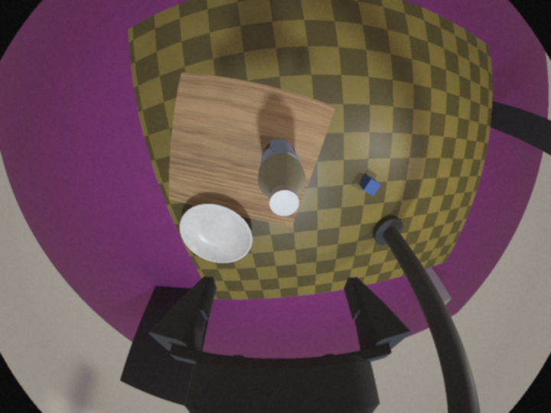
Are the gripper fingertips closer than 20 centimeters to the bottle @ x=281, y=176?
yes

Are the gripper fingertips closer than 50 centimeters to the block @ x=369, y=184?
yes

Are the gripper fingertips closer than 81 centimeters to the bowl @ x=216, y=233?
yes

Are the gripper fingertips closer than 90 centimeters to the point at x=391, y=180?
yes

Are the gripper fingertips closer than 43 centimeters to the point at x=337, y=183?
yes

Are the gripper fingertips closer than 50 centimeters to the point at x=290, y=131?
yes

